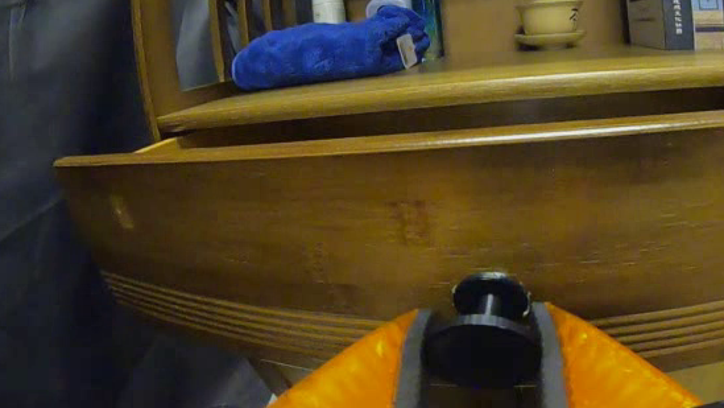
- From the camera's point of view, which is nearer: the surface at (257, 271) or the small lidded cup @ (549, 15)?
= surface at (257, 271)
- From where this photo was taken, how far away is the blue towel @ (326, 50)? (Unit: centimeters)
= 34.6
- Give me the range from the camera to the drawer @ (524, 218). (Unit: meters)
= 0.132
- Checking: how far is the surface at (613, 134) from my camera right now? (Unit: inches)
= 4.3
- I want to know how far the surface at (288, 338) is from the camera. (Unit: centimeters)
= 20.1
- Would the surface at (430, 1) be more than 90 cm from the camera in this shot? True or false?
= False.
